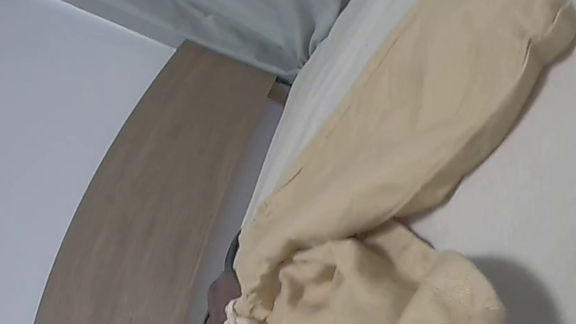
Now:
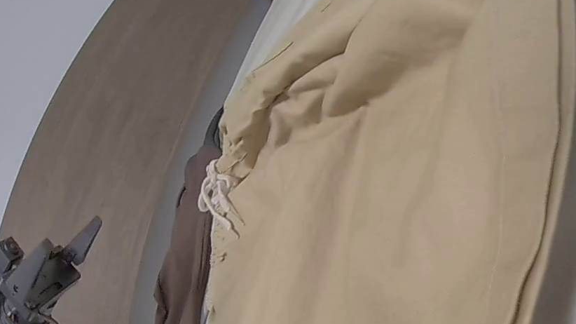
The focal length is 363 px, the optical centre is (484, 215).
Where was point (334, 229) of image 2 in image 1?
out of view
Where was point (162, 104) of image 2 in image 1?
[184, 218]
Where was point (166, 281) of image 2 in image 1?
out of view
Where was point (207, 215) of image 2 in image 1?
out of view
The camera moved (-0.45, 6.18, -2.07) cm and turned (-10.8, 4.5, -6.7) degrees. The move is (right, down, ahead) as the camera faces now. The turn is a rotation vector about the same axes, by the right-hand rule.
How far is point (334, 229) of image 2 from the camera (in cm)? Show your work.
Match in image 1: out of view, so can't triangulate
Depth by eye ≈ 18.8 cm
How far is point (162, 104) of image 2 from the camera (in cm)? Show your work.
Match in image 1: (184, 218)
Lens distortion: too large to triangulate
Depth by eye ≈ 78.6 cm
